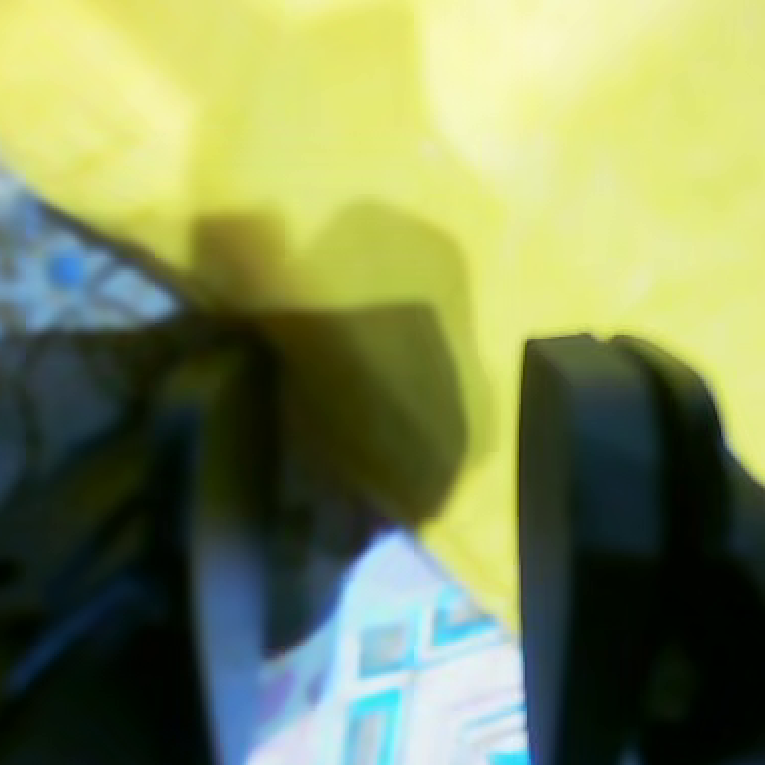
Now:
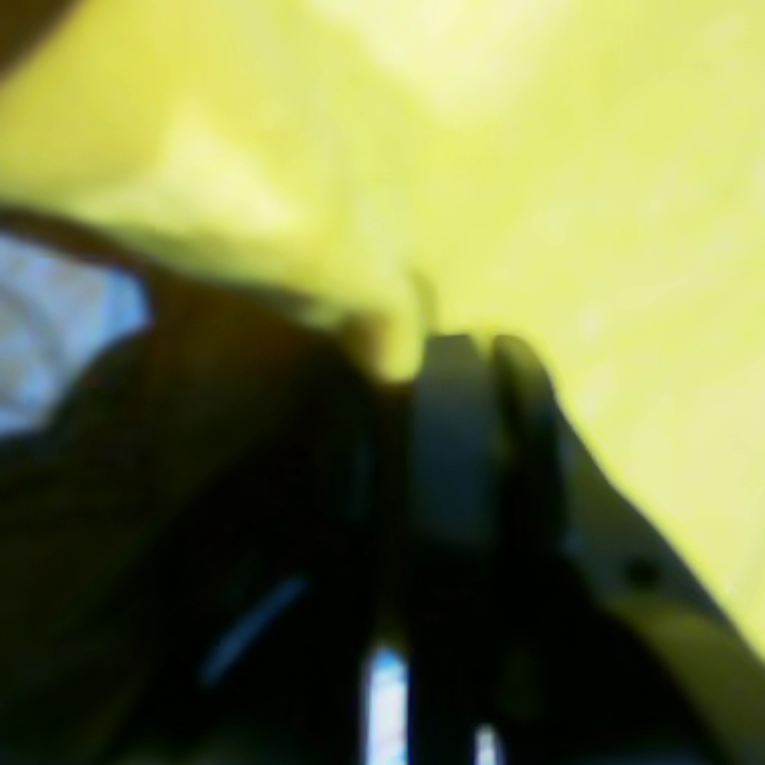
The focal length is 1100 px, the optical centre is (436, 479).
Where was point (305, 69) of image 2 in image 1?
[373, 123]
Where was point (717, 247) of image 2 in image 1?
[746, 264]
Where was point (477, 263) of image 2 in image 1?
[526, 283]
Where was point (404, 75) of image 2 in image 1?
[457, 124]
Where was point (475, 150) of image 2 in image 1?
[520, 185]
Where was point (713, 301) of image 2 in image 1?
[745, 314]
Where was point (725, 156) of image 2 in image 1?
[749, 182]
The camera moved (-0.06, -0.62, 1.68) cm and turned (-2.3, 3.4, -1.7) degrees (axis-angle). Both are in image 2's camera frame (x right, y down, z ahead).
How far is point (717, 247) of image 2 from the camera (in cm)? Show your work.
Same point in image 1: (746, 264)
Lens distortion: small
With the camera's turn undone = (746, 264) rotated by (2.3, -3.4, 1.7) degrees = (686, 230)
Shift in x = 686 - 717 = -31 px
Pixels from centre = 686 - 436 = 250 px
Depth = (focal length × move right - pixels from centre × move ahead) / shift = (1100 × (-0.06) - 250 × 1.68) / (-31) = (-66 - 420) / (-31) = -486 / (-31) = 15.7 cm
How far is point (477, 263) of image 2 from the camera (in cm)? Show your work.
Same point in image 1: (526, 283)
Lens distortion: small
With the camera's turn undone = (526, 283) rotated by (2.3, -3.4, 1.7) degrees = (467, 240)
Shift in y = 240 - 263 = -23 px
Pixels from centre = 240 - 479 = -239 px
Depth = (focal length × move down - pixels from centre × move ahead) / shift = (1100 × (-0.62) - (-239) × 1.68) / (-23) = (-682 - (-401.52)) / (-23) = -280.48 / (-23) = 12.2 cm
